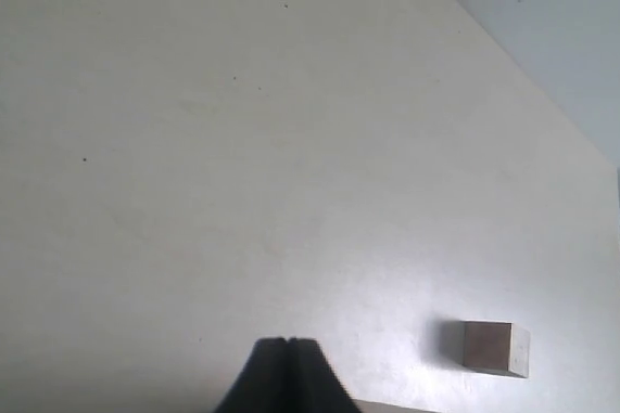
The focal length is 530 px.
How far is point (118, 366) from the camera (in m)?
0.225
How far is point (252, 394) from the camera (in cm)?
9.0
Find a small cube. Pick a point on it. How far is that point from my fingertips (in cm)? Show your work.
Where the fingertips would meet: pixel (293, 378), depth ~ 12.0 cm
Small cube: pixel (496, 346), depth ~ 44.0 cm
Ahead = object depth - fingertip depth = 44.0 - 12.0 = 32.0 cm
Right of the fingertips ~ 17.1 cm
Down from the fingertips ~ 5.9 cm
Total distance = sqrt(ahead**2 + right**2 + down**2) = sqrt(32.0**2 + 17.1**2 + 5.9**2) = 36.8 cm
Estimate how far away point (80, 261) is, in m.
0.217
